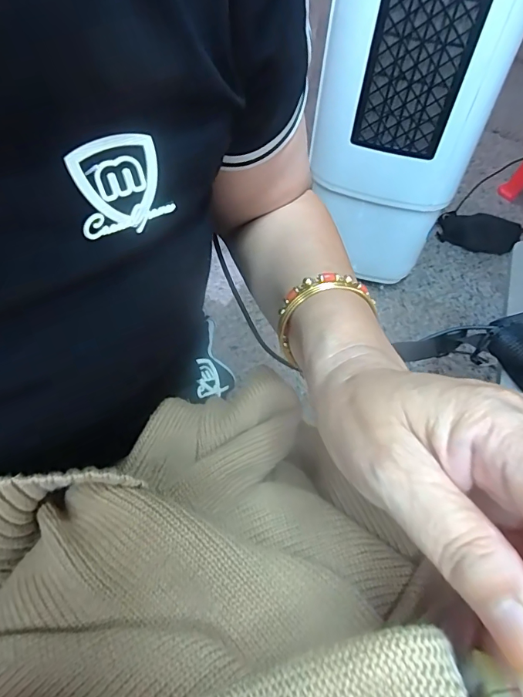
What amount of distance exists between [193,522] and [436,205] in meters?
1.010

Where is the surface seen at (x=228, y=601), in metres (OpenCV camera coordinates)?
(-0.013, 0.099, 0.192)

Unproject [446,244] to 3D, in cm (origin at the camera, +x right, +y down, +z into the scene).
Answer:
(61.1, -35.1, 141.5)

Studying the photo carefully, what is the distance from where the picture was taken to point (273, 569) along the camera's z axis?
199mm

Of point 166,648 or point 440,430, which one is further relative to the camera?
point 166,648

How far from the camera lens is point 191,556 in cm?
19.8

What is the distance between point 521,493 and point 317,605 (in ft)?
0.341

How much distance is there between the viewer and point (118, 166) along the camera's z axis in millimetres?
158

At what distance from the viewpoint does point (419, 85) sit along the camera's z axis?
0.780 m

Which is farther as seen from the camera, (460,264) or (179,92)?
(460,264)

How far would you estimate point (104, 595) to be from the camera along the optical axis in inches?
7.88

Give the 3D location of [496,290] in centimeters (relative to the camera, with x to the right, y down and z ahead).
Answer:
(71.2, -18.3, 131.8)

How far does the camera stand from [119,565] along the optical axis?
205mm

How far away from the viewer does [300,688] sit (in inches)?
5.38

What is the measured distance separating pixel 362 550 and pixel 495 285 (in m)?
1.338

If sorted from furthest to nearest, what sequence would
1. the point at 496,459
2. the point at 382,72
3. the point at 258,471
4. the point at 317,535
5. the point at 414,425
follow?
1. the point at 382,72
2. the point at 258,471
3. the point at 317,535
4. the point at 414,425
5. the point at 496,459

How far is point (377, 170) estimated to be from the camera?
953 millimetres

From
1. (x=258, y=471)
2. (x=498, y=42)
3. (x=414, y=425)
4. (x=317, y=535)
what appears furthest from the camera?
(x=498, y=42)

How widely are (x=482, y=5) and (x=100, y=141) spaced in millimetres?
833

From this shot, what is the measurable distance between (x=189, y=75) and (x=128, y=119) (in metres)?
0.030

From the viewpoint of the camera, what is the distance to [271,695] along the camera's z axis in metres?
0.140

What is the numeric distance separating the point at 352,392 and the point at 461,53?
836 mm

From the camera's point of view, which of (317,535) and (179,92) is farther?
(317,535)
